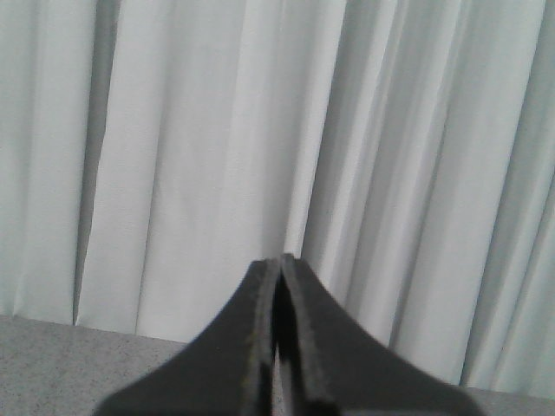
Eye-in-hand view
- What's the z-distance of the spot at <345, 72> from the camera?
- about 0.688 m
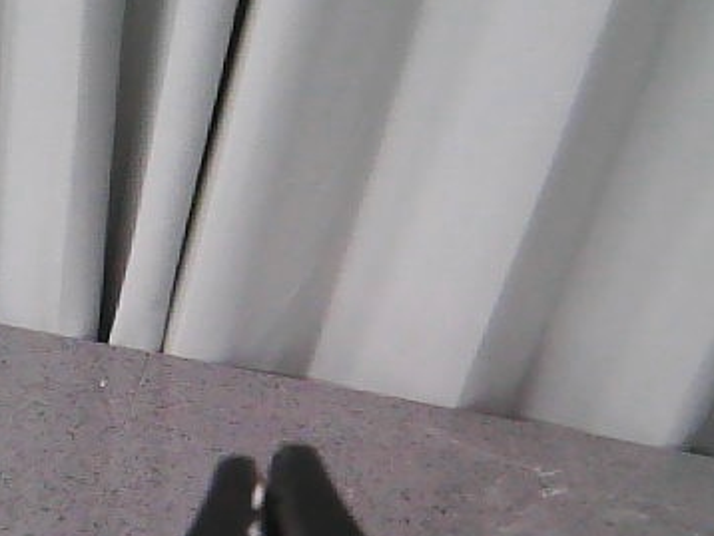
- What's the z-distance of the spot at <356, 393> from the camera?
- about 0.768 m
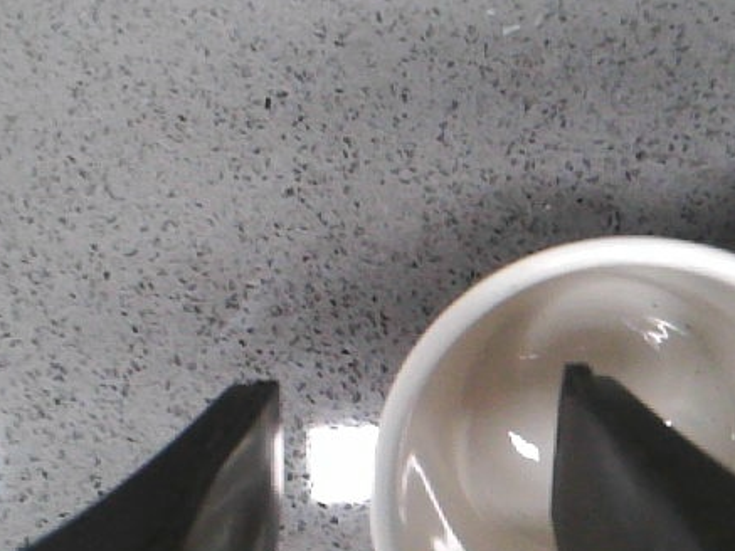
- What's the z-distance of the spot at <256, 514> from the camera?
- about 0.105 m
